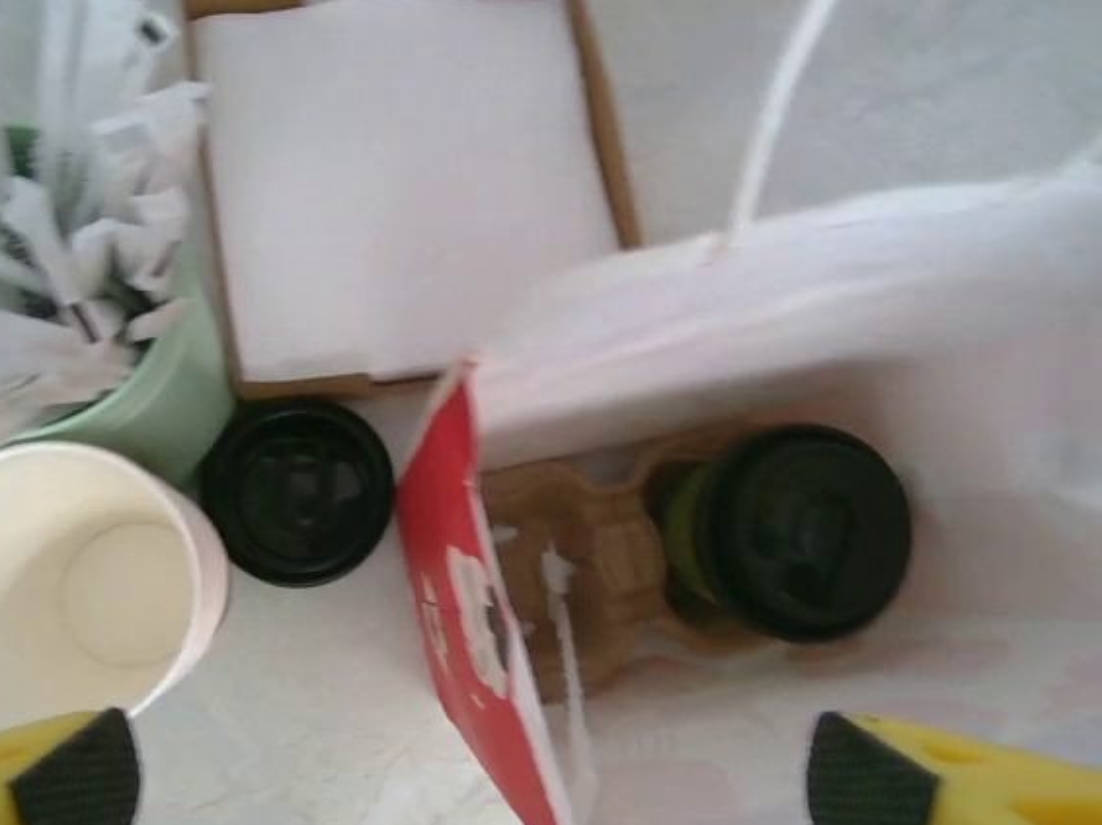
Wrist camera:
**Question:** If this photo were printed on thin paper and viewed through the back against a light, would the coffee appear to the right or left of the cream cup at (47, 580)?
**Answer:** Left.

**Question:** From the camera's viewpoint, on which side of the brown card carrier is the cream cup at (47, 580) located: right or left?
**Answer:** Left.

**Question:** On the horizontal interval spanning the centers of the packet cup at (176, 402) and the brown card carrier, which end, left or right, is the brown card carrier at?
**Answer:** Right.

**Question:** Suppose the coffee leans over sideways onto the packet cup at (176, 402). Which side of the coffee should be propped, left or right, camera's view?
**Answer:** Left.

